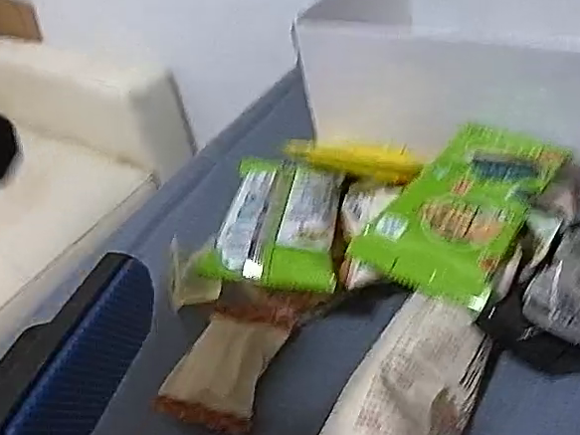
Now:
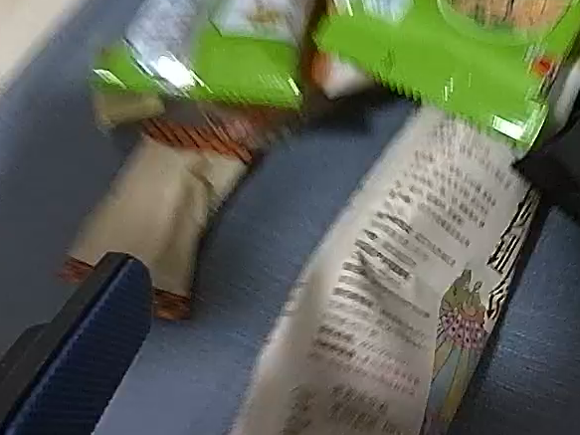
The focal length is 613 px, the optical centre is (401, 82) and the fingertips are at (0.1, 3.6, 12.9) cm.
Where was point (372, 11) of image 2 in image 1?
[380, 233]
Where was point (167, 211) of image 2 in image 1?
[234, 363]
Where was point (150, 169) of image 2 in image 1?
[221, 336]
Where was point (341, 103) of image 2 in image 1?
[356, 293]
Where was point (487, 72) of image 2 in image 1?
[455, 268]
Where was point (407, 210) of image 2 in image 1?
[407, 349]
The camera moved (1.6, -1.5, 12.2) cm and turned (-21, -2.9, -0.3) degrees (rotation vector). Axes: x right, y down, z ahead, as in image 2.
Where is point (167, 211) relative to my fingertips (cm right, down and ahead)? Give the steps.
Same point in image 1: (234, 363)
Lens distortion: significant, but it mostly cancels in the depth
Corrected for the turn = (234, 363) rotated by (21, 2.9, 0.3) degrees = (280, 118)
Parallax in x = 280 - 167 = 113 px
Pixels from centre = 280 - 401 = -121 px
Depth = (focal length * move right - pixels from centre * move ahead) / parallax = (613 * 1.6 - (-121) * 12.2) / 113 = (980.8 - (-1476.2)) / 113 = 2457 / 113 = 21.7 cm
Right of the camera ~ -8.9 cm
Down from the camera ~ 4.9 cm
Offset = (right, down, depth) - fingertips = (-8.9, 4.9, 21.7) - (0.1, 3.6, 12.9) = (-9.0, 1.3, 8.8) cm
If I closed now, would that point be between the fingertips? no
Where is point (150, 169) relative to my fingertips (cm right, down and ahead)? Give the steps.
Same point in image 1: (221, 336)
Lens distortion: significant, but it mostly cancels in the depth
Corrected for the turn = (221, 336) rotated by (21, 2.9, 0.3) degrees = (266, 96)
Parallax in x = 266 - 150 = 116 px
Pixels from centre = 266 - 401 = -135 px
Depth = (focal length * move right - pixels from centre * move ahead) / parallax = (613 * 1.6 - (-135) * 12.2) / 116 = (980.8 - (-1647)) / 116 = 2627.8 / 116 = 22.7 cm
Right of the camera ~ -9.9 cm
Down from the camera ~ 3.4 cm
Offset = (right, down, depth) - fingertips = (-9.9, 3.4, 22.7) - (0.1, 3.6, 12.9) = (-10.0, -0.2, 9.8) cm
If I closed now, would that point be between the fingertips? no
